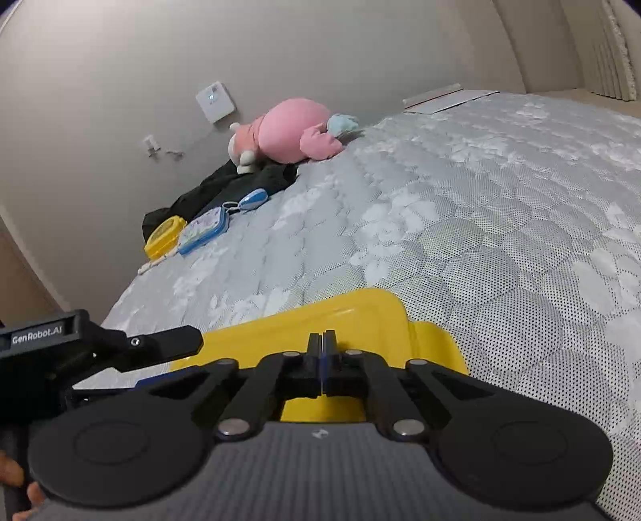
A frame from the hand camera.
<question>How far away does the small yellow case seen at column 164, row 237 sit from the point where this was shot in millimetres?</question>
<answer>It's roughly 804 mm from the lens.</answer>
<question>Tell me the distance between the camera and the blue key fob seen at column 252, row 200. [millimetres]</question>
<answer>Close to 737 mm.</answer>
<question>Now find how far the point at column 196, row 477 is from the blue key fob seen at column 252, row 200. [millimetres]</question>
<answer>Somewhere around 744 mm.</answer>
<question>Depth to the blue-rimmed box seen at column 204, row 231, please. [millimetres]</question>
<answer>About 705 mm from the camera.</answer>
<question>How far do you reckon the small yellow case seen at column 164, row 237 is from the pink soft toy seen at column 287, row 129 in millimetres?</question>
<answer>I'd say 509 mm.</answer>
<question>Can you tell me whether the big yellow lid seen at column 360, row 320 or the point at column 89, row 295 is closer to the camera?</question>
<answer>The big yellow lid seen at column 360, row 320 is nearer the lens.</answer>
